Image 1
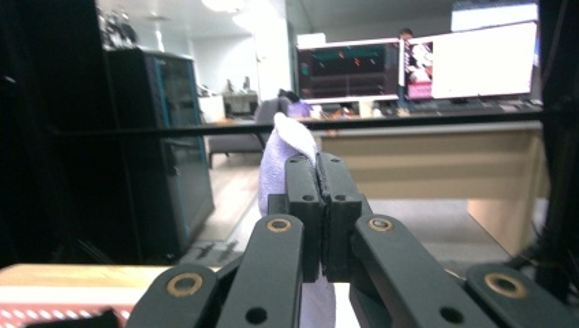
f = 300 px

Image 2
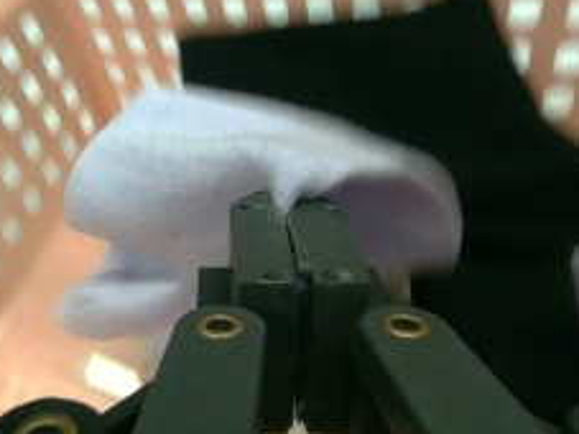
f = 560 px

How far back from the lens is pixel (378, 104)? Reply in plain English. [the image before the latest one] Looking through the camera, pixel (378, 104) is about 5.5 feet away.
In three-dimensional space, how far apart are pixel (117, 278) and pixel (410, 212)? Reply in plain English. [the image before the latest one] The real-world distance between pixel (117, 278) and pixel (410, 212) is approximately 6.3 feet.
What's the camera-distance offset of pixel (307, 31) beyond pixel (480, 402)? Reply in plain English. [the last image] The front-to-back separation from pixel (480, 402) back to pixel (307, 31) is 0.4 feet.
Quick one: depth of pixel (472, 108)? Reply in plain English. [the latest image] From the lens, pixel (472, 108) is about 0.5 feet away.
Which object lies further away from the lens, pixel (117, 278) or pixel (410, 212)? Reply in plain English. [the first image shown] Of pixel (117, 278) and pixel (410, 212), the one sitting further away is pixel (410, 212).
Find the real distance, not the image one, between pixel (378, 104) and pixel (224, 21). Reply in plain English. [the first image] distance from pixel (378, 104) to pixel (224, 21) is roughly 11.3 feet
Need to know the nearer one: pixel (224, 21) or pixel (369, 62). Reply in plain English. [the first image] Between pixel (224, 21) and pixel (369, 62), the one more in the foreground is pixel (369, 62).
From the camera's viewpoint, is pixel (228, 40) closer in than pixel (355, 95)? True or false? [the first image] False
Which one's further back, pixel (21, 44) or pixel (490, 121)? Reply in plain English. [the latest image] Comparing how far pixel (21, 44) and pixel (490, 121) are from the camera, the farther is pixel (21, 44).
